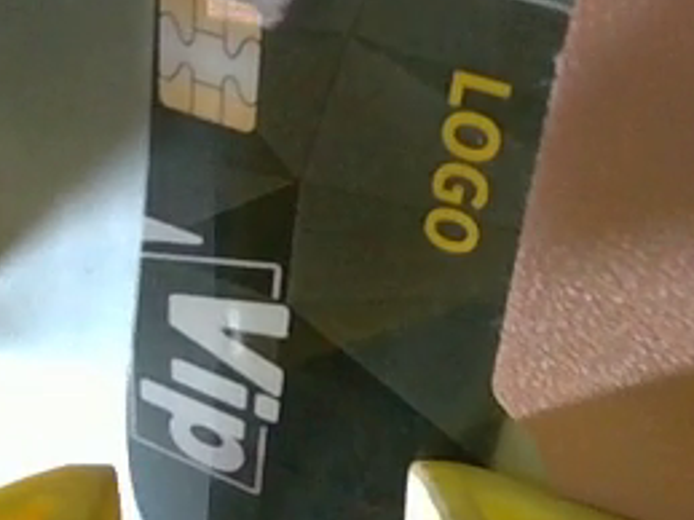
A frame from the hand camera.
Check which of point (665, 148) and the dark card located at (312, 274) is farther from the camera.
the dark card located at (312, 274)
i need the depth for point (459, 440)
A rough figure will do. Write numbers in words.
four inches
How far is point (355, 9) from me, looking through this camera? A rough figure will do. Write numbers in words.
three inches
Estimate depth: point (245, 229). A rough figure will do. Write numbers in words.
three inches
